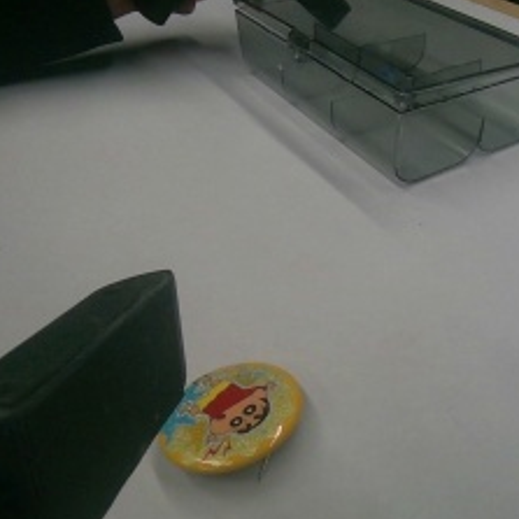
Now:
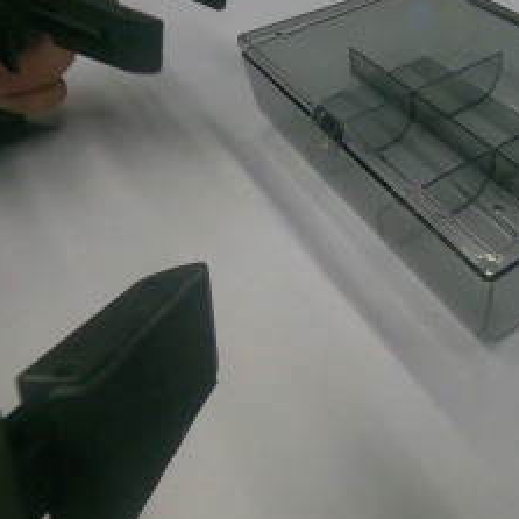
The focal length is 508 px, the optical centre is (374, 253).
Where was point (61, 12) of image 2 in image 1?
moved
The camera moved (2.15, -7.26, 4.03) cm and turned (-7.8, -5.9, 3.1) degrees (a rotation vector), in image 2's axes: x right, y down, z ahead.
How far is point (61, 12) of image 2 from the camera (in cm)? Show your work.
In image 1: it moved, so can't triangulate
Estimated depth ≈ 18.9 cm
